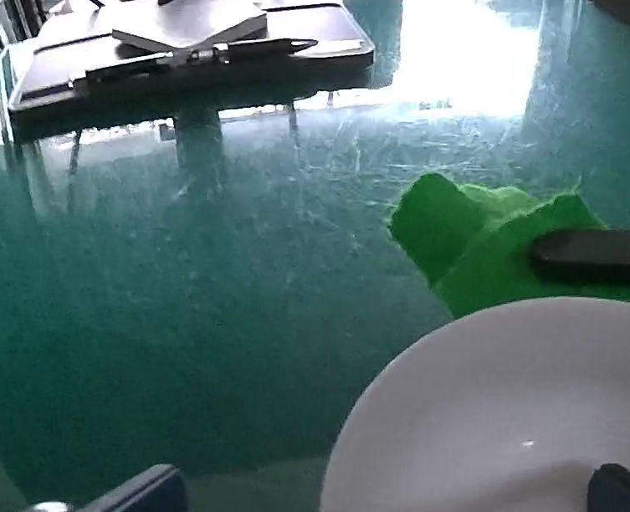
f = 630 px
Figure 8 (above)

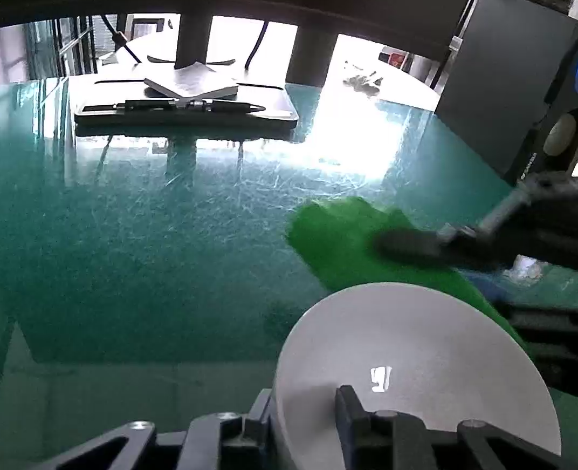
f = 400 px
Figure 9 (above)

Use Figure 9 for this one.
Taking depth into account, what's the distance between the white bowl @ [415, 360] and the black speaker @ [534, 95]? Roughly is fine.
40 cm or so.
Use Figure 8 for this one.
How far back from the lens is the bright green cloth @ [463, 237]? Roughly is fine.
16 cm from the camera.
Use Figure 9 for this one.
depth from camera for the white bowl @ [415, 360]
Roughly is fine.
I'd say 14 cm.
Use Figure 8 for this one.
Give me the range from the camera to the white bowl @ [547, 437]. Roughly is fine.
Depth: 13 cm.
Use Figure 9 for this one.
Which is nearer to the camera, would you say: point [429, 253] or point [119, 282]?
It looks like point [429, 253] is nearer.
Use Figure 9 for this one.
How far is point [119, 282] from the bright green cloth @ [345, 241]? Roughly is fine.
It's about 12 cm.
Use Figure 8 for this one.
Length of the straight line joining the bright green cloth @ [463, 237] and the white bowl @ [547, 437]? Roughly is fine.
Roughly 6 cm.
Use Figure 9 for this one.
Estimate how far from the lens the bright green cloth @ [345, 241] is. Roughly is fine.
18 cm, roughly.
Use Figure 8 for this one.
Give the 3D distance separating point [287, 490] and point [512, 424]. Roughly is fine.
Around 6 cm.
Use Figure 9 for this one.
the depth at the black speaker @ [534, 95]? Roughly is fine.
Around 38 cm.
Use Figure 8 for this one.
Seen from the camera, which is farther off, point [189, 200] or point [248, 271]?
Point [189, 200] is further.
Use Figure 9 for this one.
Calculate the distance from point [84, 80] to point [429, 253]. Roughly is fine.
They're about 46 cm apart.
